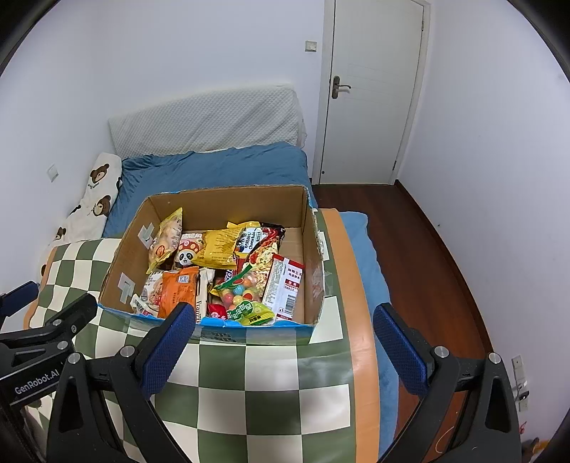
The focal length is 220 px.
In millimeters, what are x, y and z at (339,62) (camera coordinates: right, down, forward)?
(357, -1182, 1081)

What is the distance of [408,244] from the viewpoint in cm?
148.3

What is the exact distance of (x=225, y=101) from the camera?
1.208m

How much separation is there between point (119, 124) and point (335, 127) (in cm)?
165.2

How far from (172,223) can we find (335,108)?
4.847ft

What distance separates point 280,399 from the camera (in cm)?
24.8

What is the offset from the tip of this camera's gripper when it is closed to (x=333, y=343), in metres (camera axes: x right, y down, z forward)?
(0.069, 0.116, 0.166)

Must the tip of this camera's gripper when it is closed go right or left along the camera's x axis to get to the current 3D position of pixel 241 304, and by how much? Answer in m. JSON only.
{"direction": "left", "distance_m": 0.061}

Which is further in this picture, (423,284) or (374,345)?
(423,284)

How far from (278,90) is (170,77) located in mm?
742

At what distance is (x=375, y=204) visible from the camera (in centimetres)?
177.1

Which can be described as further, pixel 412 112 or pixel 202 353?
pixel 412 112

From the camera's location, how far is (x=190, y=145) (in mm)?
1377

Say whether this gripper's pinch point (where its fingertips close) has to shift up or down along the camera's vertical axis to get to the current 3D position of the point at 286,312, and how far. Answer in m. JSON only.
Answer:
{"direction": "down", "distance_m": 0.072}

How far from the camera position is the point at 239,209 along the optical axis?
40.6cm

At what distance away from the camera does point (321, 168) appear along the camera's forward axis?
180.6 centimetres

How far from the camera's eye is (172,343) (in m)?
0.081

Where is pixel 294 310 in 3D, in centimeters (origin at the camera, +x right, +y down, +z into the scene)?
(1.4, 11.0, 33.4)

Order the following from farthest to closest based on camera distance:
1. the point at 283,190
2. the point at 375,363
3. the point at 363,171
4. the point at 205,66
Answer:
the point at 363,171 → the point at 205,66 → the point at 283,190 → the point at 375,363

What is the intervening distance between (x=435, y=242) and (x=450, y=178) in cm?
54.6

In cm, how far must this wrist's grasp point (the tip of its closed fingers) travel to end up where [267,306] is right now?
18.8

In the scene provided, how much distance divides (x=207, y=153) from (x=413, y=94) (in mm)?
1641

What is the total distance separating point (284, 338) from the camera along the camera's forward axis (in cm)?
26.4

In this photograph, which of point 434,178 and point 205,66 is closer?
point 205,66

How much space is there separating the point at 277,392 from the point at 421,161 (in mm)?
1895

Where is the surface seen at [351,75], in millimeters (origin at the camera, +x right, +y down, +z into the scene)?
(453, -1136, 1156)

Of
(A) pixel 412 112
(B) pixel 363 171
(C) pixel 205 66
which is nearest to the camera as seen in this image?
(C) pixel 205 66
